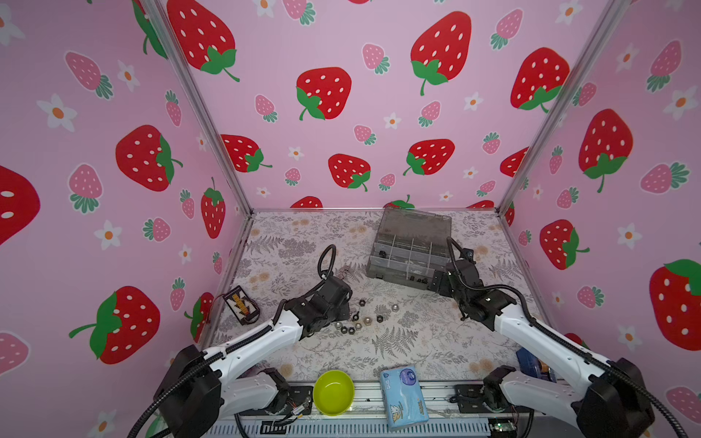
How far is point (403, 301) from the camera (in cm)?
95.1
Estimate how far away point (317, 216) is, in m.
1.215
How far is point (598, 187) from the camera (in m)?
0.760
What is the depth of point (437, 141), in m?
1.010
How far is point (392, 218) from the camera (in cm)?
121.0
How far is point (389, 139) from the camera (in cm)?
100.8
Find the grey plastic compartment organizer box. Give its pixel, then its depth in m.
(413, 239), 1.149 m
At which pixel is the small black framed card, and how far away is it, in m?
(239, 303), 0.926 m
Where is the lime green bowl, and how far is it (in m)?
(334, 391), 0.763 m
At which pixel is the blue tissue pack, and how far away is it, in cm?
(404, 402), 69.2 cm
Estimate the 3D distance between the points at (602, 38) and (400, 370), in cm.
108.0
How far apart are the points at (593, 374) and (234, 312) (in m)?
0.939
